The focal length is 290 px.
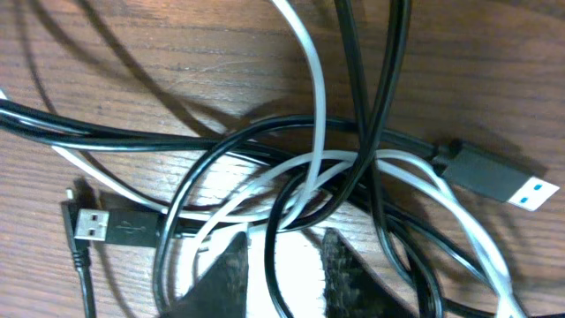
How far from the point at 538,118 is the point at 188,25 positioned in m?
0.13

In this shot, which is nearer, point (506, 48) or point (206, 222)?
point (506, 48)

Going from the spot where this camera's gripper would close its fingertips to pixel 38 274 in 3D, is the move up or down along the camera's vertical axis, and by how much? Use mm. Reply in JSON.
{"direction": "down", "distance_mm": 23}

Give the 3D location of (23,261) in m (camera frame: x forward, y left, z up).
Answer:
(0.141, 0.127, -0.051)

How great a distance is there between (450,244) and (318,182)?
5.8 centimetres

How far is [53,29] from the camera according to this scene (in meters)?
0.11

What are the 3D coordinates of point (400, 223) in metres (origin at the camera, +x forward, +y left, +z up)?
(0.108, -0.046, -0.025)

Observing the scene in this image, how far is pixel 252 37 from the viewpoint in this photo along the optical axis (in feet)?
0.34

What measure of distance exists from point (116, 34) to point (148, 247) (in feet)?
0.30

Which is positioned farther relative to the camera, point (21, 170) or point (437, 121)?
point (21, 170)

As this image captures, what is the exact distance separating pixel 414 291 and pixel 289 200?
0.228 feet

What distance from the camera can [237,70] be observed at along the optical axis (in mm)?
107

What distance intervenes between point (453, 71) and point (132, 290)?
0.547ft

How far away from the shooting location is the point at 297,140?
0.11 meters

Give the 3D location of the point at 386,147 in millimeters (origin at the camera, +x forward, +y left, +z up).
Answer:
(107, -40, 4)

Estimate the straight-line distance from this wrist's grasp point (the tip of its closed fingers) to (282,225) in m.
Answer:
0.02

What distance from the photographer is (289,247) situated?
0.12m

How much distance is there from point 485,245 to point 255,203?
0.295 feet

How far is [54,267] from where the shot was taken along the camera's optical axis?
140mm

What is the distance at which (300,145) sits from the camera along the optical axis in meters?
0.11

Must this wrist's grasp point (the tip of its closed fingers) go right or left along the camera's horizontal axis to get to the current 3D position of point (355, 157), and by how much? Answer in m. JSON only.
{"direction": "right", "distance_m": 0.027}

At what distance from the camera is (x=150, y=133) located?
10.8 centimetres

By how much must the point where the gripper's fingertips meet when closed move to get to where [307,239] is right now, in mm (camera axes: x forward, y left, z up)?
(26, -12, 0)

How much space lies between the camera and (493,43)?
0.10 m

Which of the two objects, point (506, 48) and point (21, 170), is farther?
point (21, 170)
